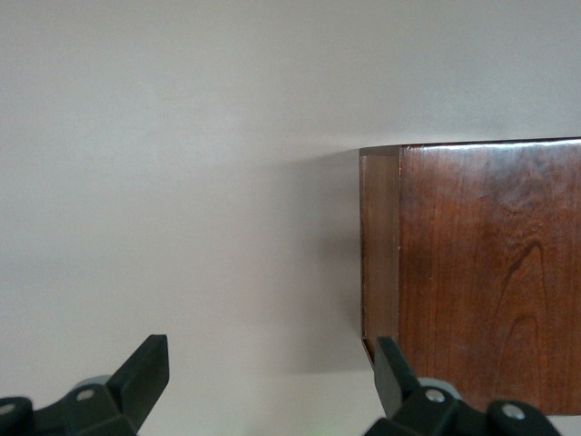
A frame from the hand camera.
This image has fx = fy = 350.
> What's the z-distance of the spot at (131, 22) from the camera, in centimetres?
54.5 centimetres.
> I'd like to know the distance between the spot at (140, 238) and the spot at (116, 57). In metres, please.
0.294 metres.
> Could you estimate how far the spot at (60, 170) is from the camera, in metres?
0.582 metres.
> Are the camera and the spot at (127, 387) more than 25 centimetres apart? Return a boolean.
False
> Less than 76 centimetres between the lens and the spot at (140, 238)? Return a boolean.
True
